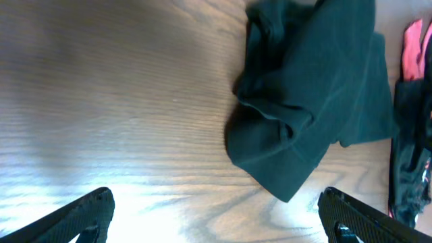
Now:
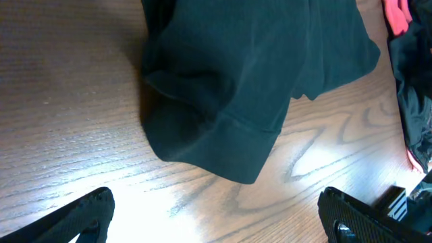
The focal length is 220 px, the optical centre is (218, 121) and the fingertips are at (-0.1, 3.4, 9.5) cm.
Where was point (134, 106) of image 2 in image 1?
[223, 118]
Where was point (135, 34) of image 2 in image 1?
[236, 67]
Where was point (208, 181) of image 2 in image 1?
[254, 190]
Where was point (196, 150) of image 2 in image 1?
[257, 163]
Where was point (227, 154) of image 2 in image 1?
[278, 171]
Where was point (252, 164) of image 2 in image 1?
[292, 184]
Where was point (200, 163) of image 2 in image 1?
[254, 173]
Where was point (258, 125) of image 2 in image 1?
[307, 155]
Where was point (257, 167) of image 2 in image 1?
[294, 189]
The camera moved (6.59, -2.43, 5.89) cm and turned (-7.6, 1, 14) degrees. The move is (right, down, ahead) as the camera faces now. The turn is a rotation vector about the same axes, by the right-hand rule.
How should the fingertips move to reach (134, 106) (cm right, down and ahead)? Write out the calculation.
In image 1: (223, 118)
Lens distortion: small
Corrected for the turn = (223, 118) rotated by (7.6, -1, -14) degrees = (215, 88)
Shift in x = 215 - 134 = 81 px
Pixels from centre = 215 - 218 = -3 px
Depth = (focal length · move right - pixels from centre · move ahead) / shift = (220 · 6.59 - (-3) · 5.89) / 81 = (1449.8 - (-17.67)) / 81 = 1467.47 / 81 = 18.1 cm
Right of the camera = (x - centre x) · depth / focal length = (134 - 218) · 18.1 / 220 = -6.9 cm
Down from the camera = (y - centre y) · depth / focal length = (106 - 121) · 18.1 / 220 = -1.2 cm
From the fingertips = (right, down, depth) - fingertips = (-6.9, -1.2, 18.1) - (-0.1, 3.4, 9.5) = (-6.8, -4.6, 8.6) cm
Between the fingers? no
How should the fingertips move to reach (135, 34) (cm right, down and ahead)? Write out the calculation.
In image 1: (236, 67)
Lens distortion: small
Corrected for the turn = (236, 67) rotated by (7.6, -1, -14) degrees = (215, 33)
Shift in x = 215 - 135 = 80 px
Pixels from centre = 215 - 218 = -3 px
Depth = (focal length · move right - pixels from centre · move ahead) / shift = (220 · 6.59 - (-3) · 5.89) / 80 = (1449.8 - (-17.67)) / 80 = 1467.47 / 80 = 18.3 cm
Right of the camera = (x - centre x) · depth / focal length = (135 - 218) · 18.3 / 220 = -6.9 cm
Down from the camera = (y - centre y) · depth / focal length = (34 - 121) · 18.3 / 220 = -7.2 cm
From the fingertips = (right, down, depth) - fingertips = (-6.9, -7.2, 18.3) - (-0.1, 3.4, 9.5) = (-6.8, -10.6, 8.8) cm
Between the fingers? no
